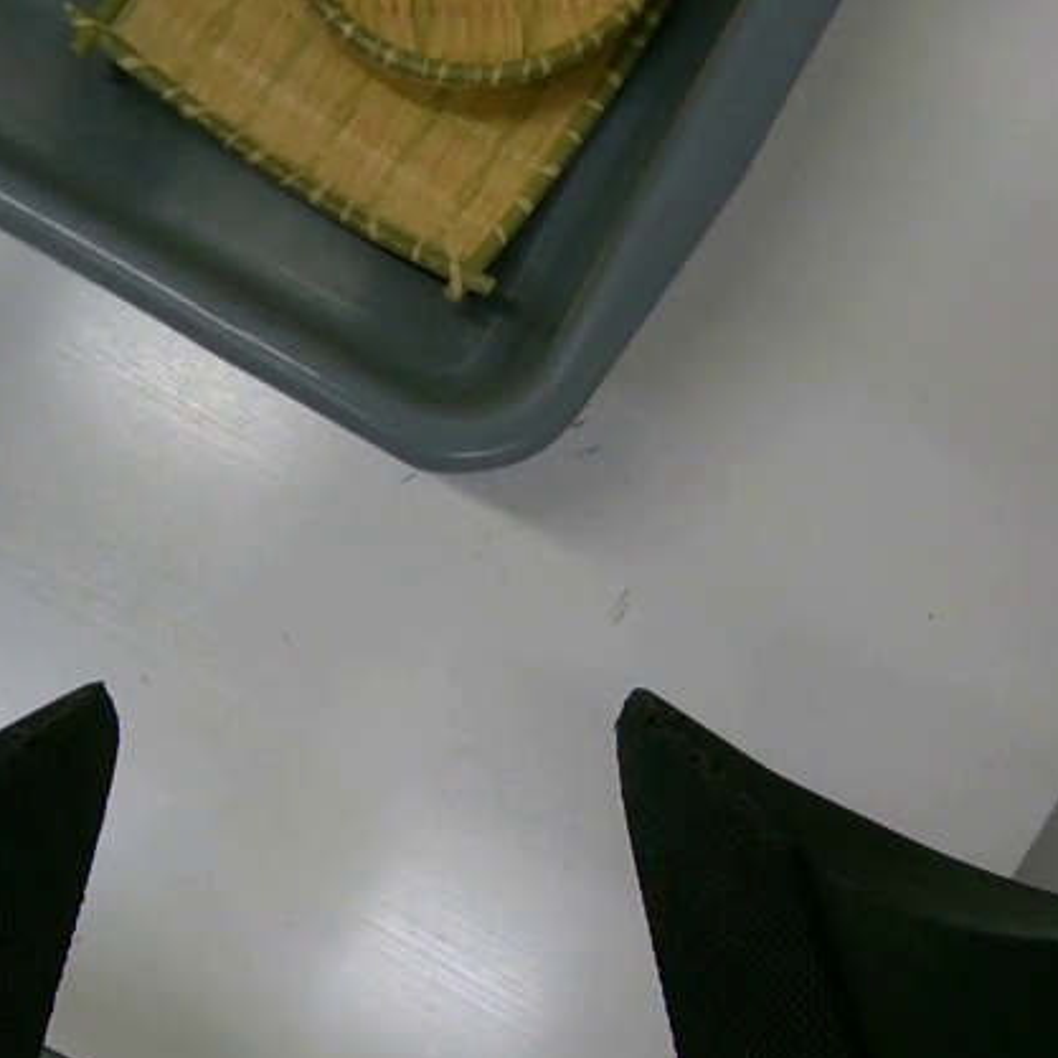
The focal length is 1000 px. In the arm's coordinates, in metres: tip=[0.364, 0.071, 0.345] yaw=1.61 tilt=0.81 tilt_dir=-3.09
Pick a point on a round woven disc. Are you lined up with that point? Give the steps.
Round woven disc: pixel (440, 29)
Where the gripper would land if it went straight down: (411, 578)
Offset right in the image ≈ 0.013 m
Offset up in the image ≈ 0.235 m
Image right, in the arm's axes = (cos(yaw), sin(yaw)) = (cos(1.61), sin(1.61)) = (-0.039, 0.999)
Image up, in the arm's axes = (-sin(yaw), cos(yaw)) = (-0.999, -0.039)
Move = offset right · image right + offset up · image up = 0.013 · (-0.039, 0.999) + 0.235 · (-0.999, -0.039) = (-0.235, 0.004) m
New position = tip + move = (0.364, 0.071) + (-0.235, 0.004) = (0.129, 0.075) m
Distance to move = √((-0.235)² + 0.004²) = 0.235 m
Lined up (within 0.02 m)? 0.235 ≥ 0.02, so no
